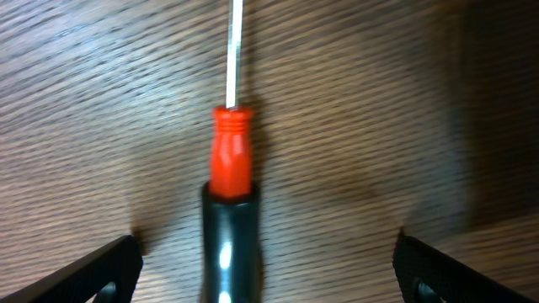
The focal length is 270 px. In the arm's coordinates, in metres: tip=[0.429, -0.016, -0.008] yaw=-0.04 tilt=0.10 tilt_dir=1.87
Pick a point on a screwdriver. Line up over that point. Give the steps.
Screwdriver: at (231, 193)
Spot straight below the gripper: (267, 242)
Offset right in the picture ≈ -0.009 m
Offset up in the picture ≈ 0.028 m
Picture right, in the arm's axes = (cos(yaw), sin(yaw)) = (cos(-0.04), sin(-0.04)) = (0.999, -0.040)
Picture up, in the arm's axes = (-sin(yaw), cos(yaw)) = (0.040, 0.999)
Move = offset right × picture right + offset up × picture up = -0.009 × (0.999, -0.040) + 0.028 × (0.040, 0.999) = (-0.008, 0.028) m
Target = tip + move = (0.429, -0.016) + (-0.008, 0.028) = (0.421, 0.012) m
Length of the move = √((-0.008)² + 0.028²) = 0.029 m
Lined up already (within 0.02 m)? 0.029 ≥ 0.02, so no
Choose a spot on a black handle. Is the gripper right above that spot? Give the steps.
Black handle: at (229, 215)
Spot straight below the gripper: (267, 242)
Offset right in the picture ≈ -0.010 m
Offset up in the picture ≈ 0.022 m
Picture right, in the arm's axes = (cos(yaw), sin(yaw)) = (cos(-0.04), sin(-0.04)) = (0.999, -0.040)
Picture up, in the arm's axes = (-sin(yaw), cos(yaw)) = (0.040, 0.999)
Move = offset right × picture right + offset up × picture up = -0.010 × (0.999, -0.040) + 0.022 × (0.040, 0.999) = (-0.009, 0.022) m
Target = tip + move = (0.429, -0.016) + (-0.009, 0.022) = (0.420, 0.006) m
Length of the move = √((-0.009)² + 0.022²) = 0.024 m
Lined up (within 0.02 m)? 0.024 ≥ 0.02, so no
